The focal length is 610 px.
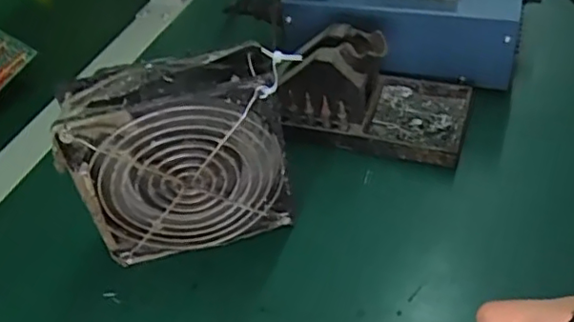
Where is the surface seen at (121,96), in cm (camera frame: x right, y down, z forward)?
(-9.0, -3.5, 33.1)

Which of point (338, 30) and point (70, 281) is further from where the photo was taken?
point (338, 30)

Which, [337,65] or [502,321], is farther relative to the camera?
[337,65]

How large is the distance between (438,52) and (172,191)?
23.3cm

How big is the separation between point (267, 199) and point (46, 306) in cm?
15.3

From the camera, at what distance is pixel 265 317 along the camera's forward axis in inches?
14.14

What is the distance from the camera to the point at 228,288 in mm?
379

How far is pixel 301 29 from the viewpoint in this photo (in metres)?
0.50

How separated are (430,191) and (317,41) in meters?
0.14

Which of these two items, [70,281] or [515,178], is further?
[515,178]

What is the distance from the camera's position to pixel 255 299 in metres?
0.37

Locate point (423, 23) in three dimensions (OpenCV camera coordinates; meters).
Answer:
(0.101, -0.102, 0.452)

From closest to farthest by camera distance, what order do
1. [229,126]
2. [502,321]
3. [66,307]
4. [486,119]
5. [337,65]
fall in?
[502,321], [229,126], [66,307], [337,65], [486,119]

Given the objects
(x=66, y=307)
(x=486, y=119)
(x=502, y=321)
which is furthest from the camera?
(x=486, y=119)

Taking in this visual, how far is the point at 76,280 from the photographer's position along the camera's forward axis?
1.277ft

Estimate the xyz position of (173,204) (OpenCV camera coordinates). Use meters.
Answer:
(-0.069, 0.026, 0.367)

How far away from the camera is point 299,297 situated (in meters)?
0.37

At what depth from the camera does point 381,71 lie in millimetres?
487

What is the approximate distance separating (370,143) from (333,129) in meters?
0.03

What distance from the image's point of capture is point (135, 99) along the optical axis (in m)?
0.32

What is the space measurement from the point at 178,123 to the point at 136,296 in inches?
4.77

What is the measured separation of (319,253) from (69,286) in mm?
160

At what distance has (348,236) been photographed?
1.306 feet
